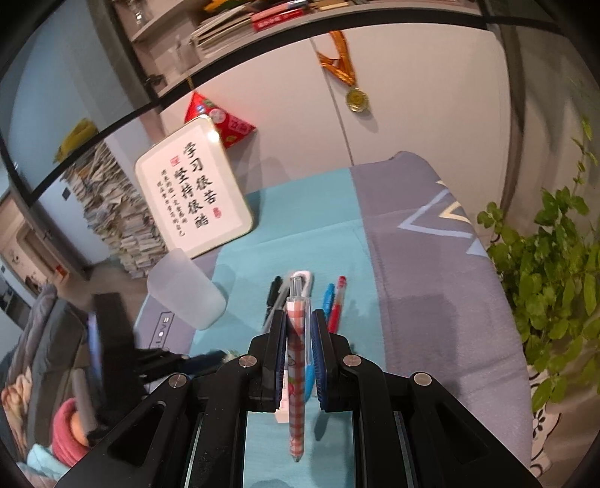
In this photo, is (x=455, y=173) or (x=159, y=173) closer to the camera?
(x=159, y=173)

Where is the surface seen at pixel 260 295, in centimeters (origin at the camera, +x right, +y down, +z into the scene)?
(-5.1, 5.2, 30.2)

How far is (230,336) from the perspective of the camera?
273 mm

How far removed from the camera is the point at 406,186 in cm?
34.7

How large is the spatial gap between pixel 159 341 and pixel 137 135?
63.7 cm

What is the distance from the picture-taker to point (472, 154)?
490 millimetres

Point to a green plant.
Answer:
(551, 270)

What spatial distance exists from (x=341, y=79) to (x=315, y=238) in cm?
40.4

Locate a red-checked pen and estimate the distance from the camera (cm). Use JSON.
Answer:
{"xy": [296, 360], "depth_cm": 10.9}

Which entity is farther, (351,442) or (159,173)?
(159,173)

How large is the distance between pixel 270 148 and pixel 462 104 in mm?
564

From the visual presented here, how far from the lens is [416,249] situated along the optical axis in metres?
0.26

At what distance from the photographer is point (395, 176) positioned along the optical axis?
0.38m

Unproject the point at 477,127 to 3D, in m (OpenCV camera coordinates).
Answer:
(0.504, -0.360, 0.425)

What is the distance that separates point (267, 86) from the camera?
0.47 meters

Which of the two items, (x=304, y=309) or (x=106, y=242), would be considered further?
(x=106, y=242)

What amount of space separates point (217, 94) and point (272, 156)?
253mm

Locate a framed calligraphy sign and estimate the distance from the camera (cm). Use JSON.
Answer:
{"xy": [193, 191], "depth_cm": 37.7}

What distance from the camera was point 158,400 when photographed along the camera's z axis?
0.170 ft

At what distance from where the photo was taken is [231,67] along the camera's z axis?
0.45 meters
